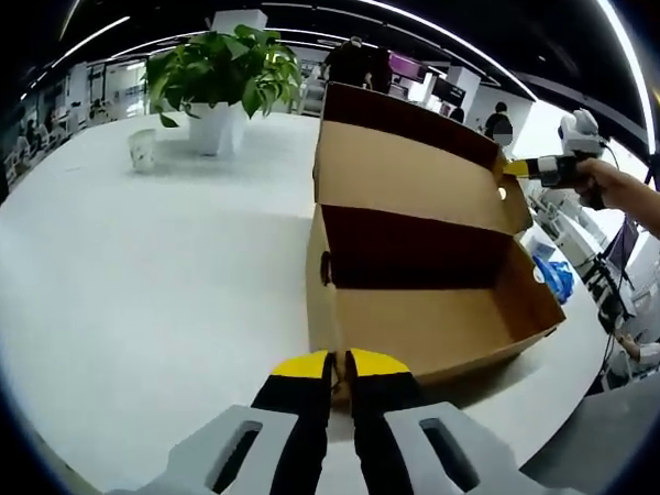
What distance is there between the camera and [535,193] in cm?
323.4

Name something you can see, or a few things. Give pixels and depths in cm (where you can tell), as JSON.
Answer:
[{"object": "white table", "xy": [146, 284], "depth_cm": 19.9}, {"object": "potted plant", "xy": [218, 75], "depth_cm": 29.9}, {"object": "small cup", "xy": [142, 150]}, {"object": "shoe box", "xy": [421, 300], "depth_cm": 24.8}]

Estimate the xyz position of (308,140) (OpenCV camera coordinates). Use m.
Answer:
(-0.066, -0.317, 0.637)

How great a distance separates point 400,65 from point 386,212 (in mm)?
3423

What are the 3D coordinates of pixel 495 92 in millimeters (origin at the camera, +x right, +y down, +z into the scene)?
(4448, -4277, 4064)

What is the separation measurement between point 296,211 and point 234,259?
0.131 meters

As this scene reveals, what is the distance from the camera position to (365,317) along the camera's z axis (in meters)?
0.224

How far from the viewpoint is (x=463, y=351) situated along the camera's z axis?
21.0 centimetres

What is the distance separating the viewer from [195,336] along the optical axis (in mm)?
178

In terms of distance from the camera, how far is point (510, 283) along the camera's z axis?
260mm

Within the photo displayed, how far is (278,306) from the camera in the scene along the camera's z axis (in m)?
0.225

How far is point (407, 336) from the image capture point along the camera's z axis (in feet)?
0.706

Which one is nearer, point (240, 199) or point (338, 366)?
point (338, 366)

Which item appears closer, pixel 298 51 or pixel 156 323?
pixel 156 323

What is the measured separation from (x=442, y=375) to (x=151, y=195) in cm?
46.7

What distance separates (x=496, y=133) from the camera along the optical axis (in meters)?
2.456

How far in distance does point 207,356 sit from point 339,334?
133 mm

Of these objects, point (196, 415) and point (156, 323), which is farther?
point (156, 323)
